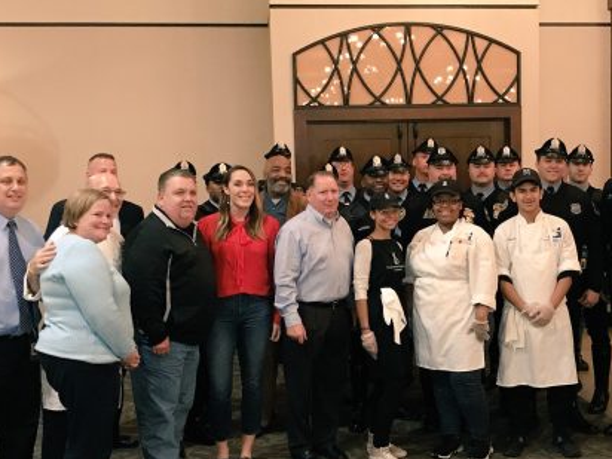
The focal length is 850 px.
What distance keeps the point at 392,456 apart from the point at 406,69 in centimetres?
367

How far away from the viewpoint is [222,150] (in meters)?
7.57

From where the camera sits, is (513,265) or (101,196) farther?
(513,265)

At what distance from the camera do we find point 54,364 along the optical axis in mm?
3188

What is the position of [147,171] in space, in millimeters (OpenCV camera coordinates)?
(-1365, -501, 7529)

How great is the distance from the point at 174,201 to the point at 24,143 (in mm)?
4122

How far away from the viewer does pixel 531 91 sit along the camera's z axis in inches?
276

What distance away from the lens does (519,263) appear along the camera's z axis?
4.28m

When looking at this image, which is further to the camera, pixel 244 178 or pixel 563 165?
pixel 563 165

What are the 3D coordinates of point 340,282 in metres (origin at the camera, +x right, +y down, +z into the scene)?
(0.17, 0.27, 4.23)

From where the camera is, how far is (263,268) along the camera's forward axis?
4.18 meters

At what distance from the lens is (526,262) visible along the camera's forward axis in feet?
14.0

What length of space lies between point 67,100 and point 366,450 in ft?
14.3

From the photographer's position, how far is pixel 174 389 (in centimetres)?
380

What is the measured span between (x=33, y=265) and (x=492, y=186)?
2.99m

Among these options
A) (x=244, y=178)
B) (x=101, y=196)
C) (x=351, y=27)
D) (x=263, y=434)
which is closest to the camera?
(x=101, y=196)

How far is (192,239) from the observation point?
3839 millimetres

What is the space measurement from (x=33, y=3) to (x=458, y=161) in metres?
3.76

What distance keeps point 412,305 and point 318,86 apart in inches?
115

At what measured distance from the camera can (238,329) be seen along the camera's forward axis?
4220 mm

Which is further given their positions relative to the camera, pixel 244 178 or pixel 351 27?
pixel 351 27

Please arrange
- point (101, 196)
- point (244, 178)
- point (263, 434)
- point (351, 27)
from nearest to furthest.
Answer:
point (101, 196)
point (244, 178)
point (263, 434)
point (351, 27)

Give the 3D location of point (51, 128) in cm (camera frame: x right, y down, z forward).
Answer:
(-214, -85, 741)
